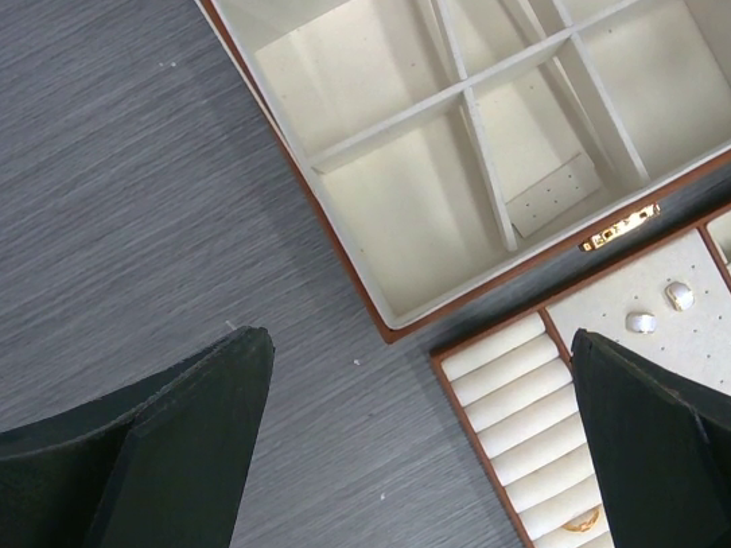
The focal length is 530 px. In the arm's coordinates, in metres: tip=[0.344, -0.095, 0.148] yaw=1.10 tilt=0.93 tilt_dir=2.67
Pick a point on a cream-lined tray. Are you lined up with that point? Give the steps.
Cream-lined tray: pixel (471, 104)
Going straight down, the gripper lands at: (420, 327)
Offset right in the picture ≈ 0.022 m
Offset up in the picture ≈ 0.100 m
Picture right, in the arm's axes = (cos(yaw), sin(yaw)) = (cos(1.10), sin(1.10)) = (0.454, 0.891)
Picture up, in the arm's axes = (-sin(yaw), cos(yaw)) = (-0.891, 0.454)
Move = offset right × picture right + offset up × picture up = 0.022 × (0.454, 0.891) + 0.100 × (-0.891, 0.454) = (-0.079, 0.065) m
New position = tip + move = (0.344, -0.095) + (-0.079, 0.065) = (0.265, -0.030) m
Length of the move = √((-0.079)² + 0.065²) = 0.102 m
Lined up (within 0.02 m)? 0.102 ≥ 0.02, so no
